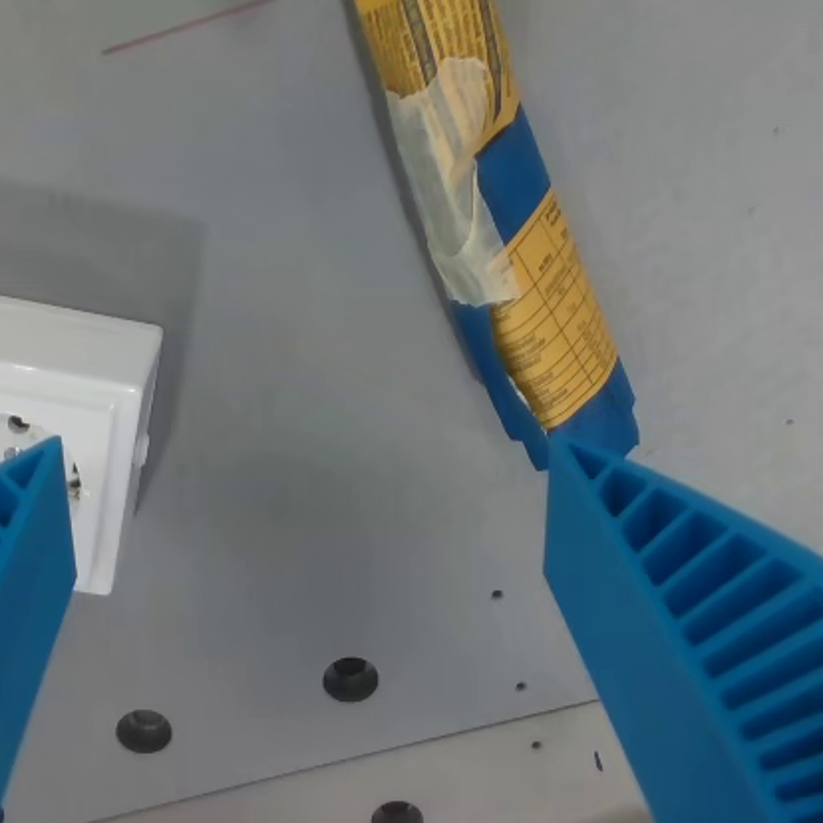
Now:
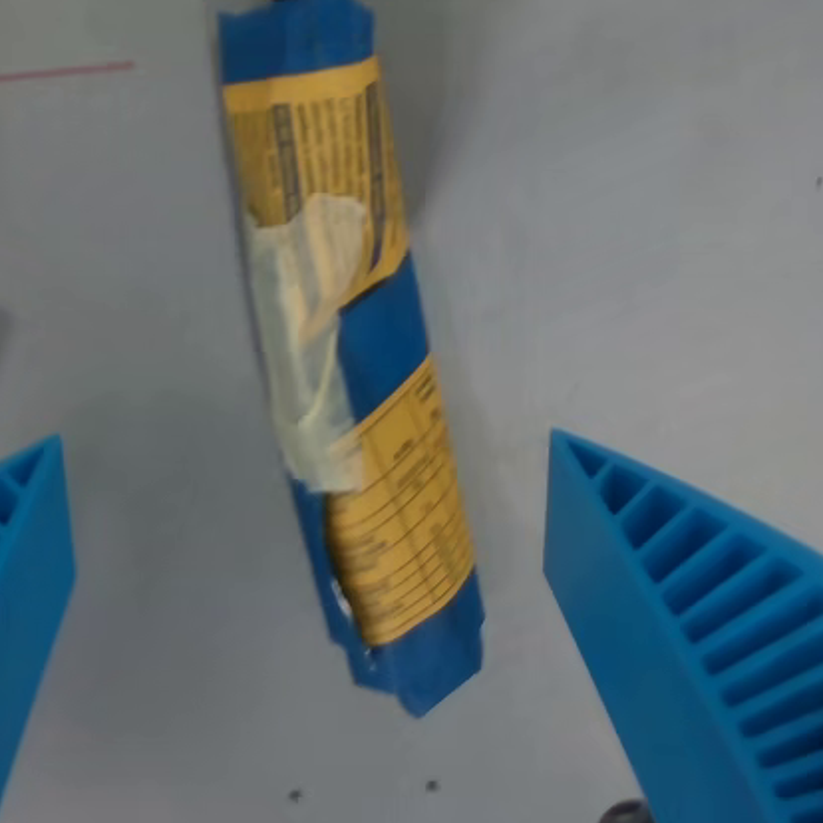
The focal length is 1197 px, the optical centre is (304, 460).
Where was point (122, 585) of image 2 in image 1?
[325, 436]
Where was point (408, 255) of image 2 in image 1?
[520, 105]
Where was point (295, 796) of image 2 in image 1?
[496, 595]
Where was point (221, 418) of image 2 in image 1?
[385, 277]
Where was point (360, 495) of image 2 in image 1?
[518, 303]
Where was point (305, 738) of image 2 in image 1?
[496, 543]
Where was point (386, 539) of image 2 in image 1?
[544, 337]
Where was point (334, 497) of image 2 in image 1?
[498, 307]
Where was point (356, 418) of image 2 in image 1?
[504, 240]
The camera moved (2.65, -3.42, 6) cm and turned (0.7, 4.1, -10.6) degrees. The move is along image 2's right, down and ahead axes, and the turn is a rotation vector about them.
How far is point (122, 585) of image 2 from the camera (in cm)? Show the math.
Match in image 1: (325, 436)
Lens distortion: small
Corrected for the turn = (325, 436) rotated by (-0.7, -4.1, 10.6) degrees = (242, 447)
Parallax in y = 447 − 585 = -138 px
Pixels from centre = 447 − 460 = -13 px
Depth = (focal length × move down − pixels from centre × move ahead) ÷ parallax = (1197 × (-3.42) − (-13) × 6) ÷ (-138) = (-4093.74 − (-78)) ÷ (-138) = -4015.74 ÷ (-138) = 29.1 cm
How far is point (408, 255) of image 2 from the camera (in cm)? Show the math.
Match in image 1: (520, 105)
Lens distortion: small
Corrected for the turn = (520, 105) rotated by (-0.7, -4.1, 10.6) degrees = (491, 162)
Parallax in y = 162 − 255 = -93 px
Pixels from centre = 162 − 460 = -298 px
Depth = (focal length × move down − pixels from centre × move ahead) ÷ parallax = (1197 × (-3.42) − (-298) × 6) ÷ (-93) = (-4093.74 − (-1788)) ÷ (-93) = -2305.74 ÷ (-93) = 24.8 cm
